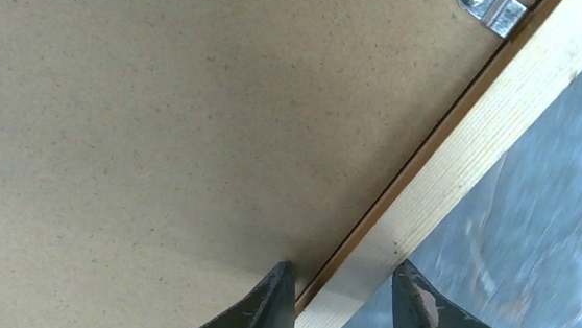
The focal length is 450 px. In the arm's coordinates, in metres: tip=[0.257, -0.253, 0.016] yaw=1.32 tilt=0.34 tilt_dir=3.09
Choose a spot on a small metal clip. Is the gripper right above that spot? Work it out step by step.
Small metal clip: at (490, 5)
Where the gripper would land: (343, 267)
Error right in the picture ~ 0.036 m
Error up in the picture ~ 0.080 m
Picture right, in the arm's axes = (cos(yaw), sin(yaw)) = (cos(1.32), sin(1.32)) = (0.248, 0.969)
Picture up, in the arm's axes = (-sin(yaw), cos(yaw)) = (-0.969, 0.248)
Move = error right * picture right + error up * picture up = 0.036 * (0.248, 0.969) + 0.080 * (-0.969, 0.248) = (-0.069, 0.055) m
New position = tip + move = (0.257, -0.253) + (-0.069, 0.055) = (0.188, -0.198) m
Length of the move = sqrt((-0.069)**2 + 0.055**2) = 0.088 m
Lined up (within 0.02 m)? 0.088 >= 0.02, so no
